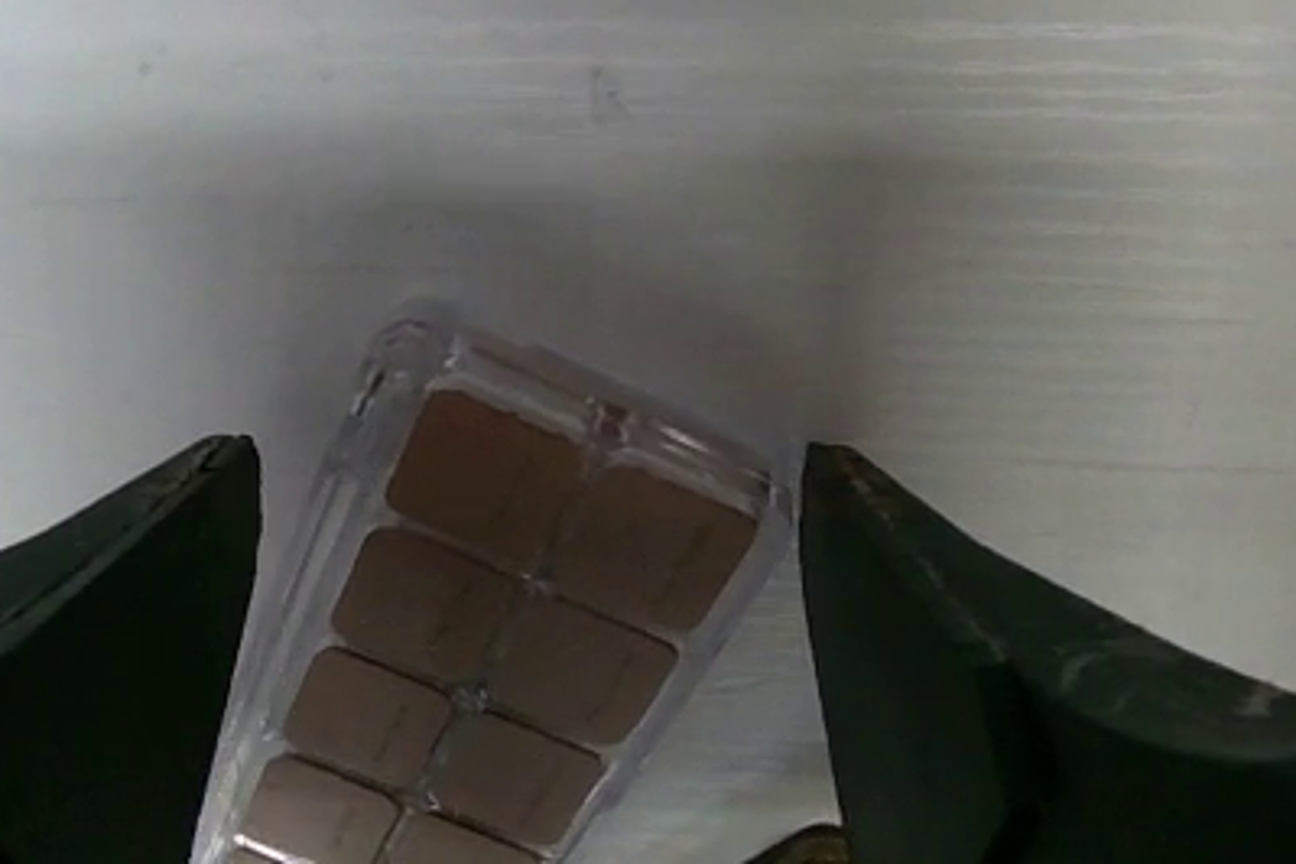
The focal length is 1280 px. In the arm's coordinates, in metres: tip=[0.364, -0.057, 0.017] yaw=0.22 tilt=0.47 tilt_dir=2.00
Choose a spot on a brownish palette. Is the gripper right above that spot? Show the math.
Brownish palette: at (482, 735)
Spot straight below the gripper: (524, 467)
Offset right in the picture ≈ -0.005 m
Offset up in the picture ≈ -0.035 m
Picture right, in the arm's axes = (cos(yaw), sin(yaw)) = (cos(0.22), sin(0.22)) = (0.976, 0.218)
Picture up, in the arm's axes = (-sin(yaw), cos(yaw)) = (-0.218, 0.976)
Move = offset right × picture right + offset up × picture up = -0.005 × (0.976, 0.218) + (-0.035) × (-0.218, 0.976) = (0.003, -0.035) m
Target = tip + move = (0.364, -0.057) + (0.003, -0.035) = (0.367, -0.092) m
Length of the move = √(0.003² + (-0.035)²) = 0.035 m
Lined up (within 0.02 m)? 0.035 ≥ 0.02, so no
